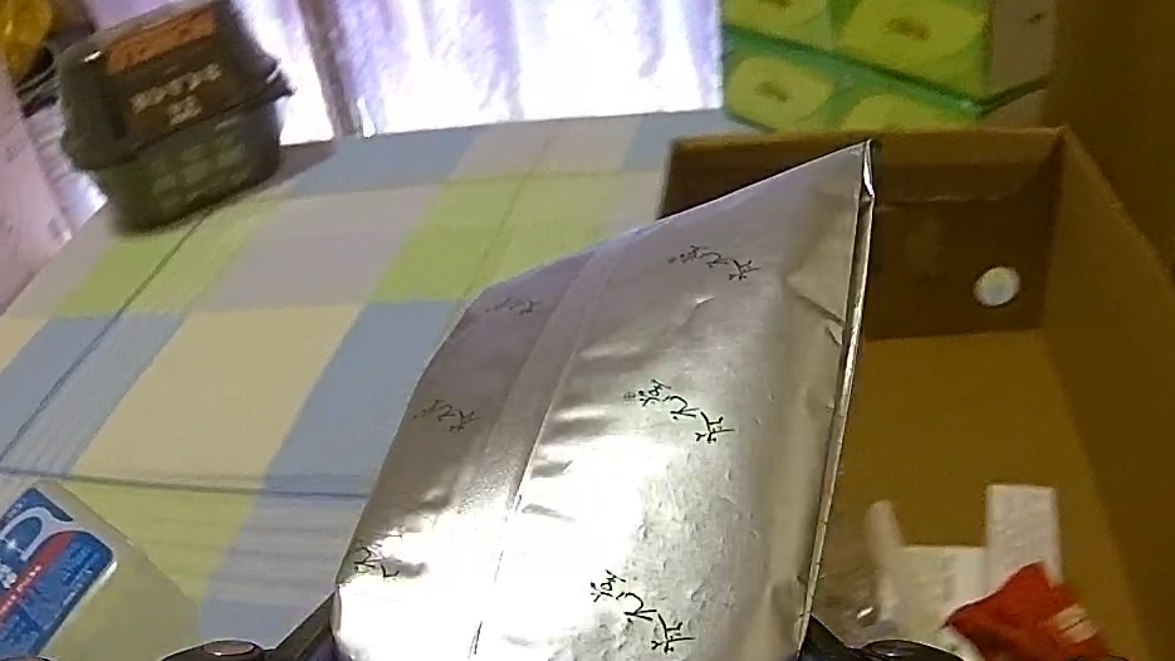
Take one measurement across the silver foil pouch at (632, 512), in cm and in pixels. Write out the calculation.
Physical size ≈ 6.0 cm
Edges: (383, 471), (818, 543)
Apparent size = √((818 − 383)² + (543 − 471)²) = 441 px
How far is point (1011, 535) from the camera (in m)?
0.318
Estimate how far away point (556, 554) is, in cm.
11.4
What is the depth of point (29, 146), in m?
1.430
